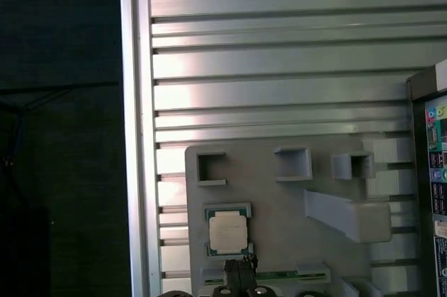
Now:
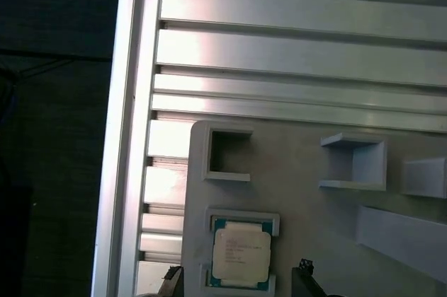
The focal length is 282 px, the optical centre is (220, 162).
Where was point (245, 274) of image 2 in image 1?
[232, 245]
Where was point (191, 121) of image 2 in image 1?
[184, 147]
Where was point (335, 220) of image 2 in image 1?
[289, 202]
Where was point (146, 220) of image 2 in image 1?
[161, 218]
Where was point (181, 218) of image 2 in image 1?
[185, 213]
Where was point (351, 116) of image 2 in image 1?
[292, 130]
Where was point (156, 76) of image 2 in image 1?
[155, 118]
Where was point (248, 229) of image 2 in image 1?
[230, 215]
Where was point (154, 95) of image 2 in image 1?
[156, 132]
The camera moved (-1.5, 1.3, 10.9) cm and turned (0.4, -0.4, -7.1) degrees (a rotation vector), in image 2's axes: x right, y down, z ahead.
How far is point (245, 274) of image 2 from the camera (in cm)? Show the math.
Same point in image 1: (232, 245)
Lens distortion: small
Without the rotation = (232, 245) rotated by (-0.4, 0.4, 7.1) degrees = (223, 248)
Disparity in y = 248 - 274 = -26 px
Pixels from centre = 248 - 162 = 86 px
Depth = (focal length * move down - pixels from centre * move ahead) / disparity = (282 * 1.3 - 86 * 10.9) / (-26) = (366.6 - 937.4) / (-26) = -570.8 / (-26) = 22.0 cm
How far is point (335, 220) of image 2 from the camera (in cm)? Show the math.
Same point in image 1: (289, 202)
Lens distortion: small
Without the rotation = (289, 202) rotated by (-0.4, 0.4, 7.1) degrees = (286, 212)
Disparity in x = 286 - 335 = -49 px
Pixels from centre = 286 - 220 = 66 px
Depth = (focal length * move right - pixels from centre * move ahead) / disparity = (282 * (-1.5) - 66 * 10.9) / (-49) = (-423 - 719.4) / (-49) = -1142.4 / (-49) = 23.3 cm
